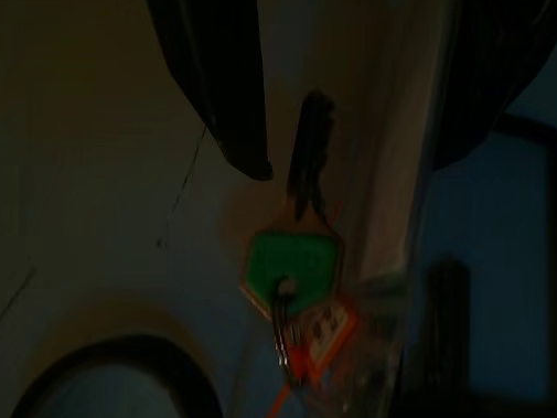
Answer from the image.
camera-nearest of the spot at pixel (503, 36) and the keys at (291, 257): the spot at pixel (503, 36)
closer to viewer the spot at pixel (340, 254) vs the spot at pixel (23, 263): the spot at pixel (340, 254)
distance camera to the spot at pixel (291, 272): 8.8 cm
the keys at (291, 257) / the spot at pixel (291, 272) distance: 0.3 cm
the spot at pixel (332, 269) distance from viewpoint: 8.5 cm
depth of the spot at pixel (314, 304): 8.6 cm
the spot at pixel (279, 309) distance to camera: 8.9 cm
